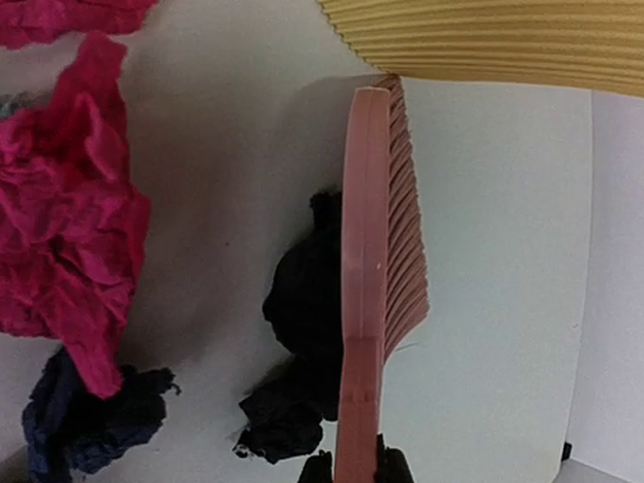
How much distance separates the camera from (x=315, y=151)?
0.565ft

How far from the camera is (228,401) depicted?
0.167 metres

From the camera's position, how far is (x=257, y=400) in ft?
0.566

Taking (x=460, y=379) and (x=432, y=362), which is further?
(x=460, y=379)

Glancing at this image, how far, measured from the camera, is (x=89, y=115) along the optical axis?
89 millimetres

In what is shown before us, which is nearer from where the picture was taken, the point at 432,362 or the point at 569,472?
the point at 432,362

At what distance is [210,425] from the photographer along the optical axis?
16.3 centimetres

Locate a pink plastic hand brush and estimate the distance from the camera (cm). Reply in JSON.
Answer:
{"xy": [364, 247], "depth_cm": 11.6}

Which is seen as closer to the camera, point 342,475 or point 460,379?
point 342,475

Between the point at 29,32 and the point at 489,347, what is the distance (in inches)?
11.73

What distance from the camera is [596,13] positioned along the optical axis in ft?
0.304

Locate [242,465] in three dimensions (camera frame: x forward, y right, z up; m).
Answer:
(0.176, -0.033, -0.090)

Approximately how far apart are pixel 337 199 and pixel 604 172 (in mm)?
369

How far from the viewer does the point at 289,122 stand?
163 mm

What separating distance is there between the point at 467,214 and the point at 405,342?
0.076 meters

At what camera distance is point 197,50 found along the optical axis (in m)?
0.135

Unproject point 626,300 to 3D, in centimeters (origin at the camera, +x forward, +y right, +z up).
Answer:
(44.4, 33.0, -6.6)

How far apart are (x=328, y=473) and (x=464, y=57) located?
0.129 metres
